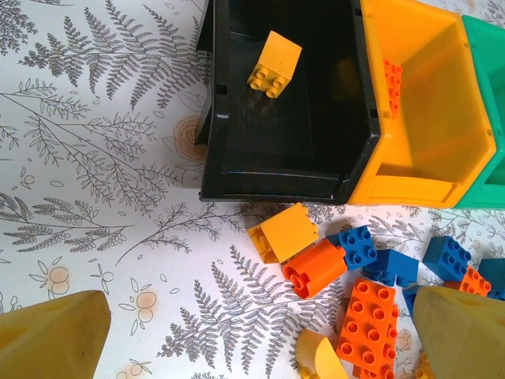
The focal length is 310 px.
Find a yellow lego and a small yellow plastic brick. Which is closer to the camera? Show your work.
Yellow lego: pixel (271, 76), depth ≈ 26.2 cm
Small yellow plastic brick: pixel (286, 233), depth ≈ 22.6 cm
Depths: 22.6 < 26.2
Answer: small yellow plastic brick
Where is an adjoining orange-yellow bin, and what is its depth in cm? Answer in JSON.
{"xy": [434, 149], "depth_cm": 30.3}
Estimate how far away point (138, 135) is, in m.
0.24
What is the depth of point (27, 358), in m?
0.06
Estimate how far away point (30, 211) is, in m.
0.20
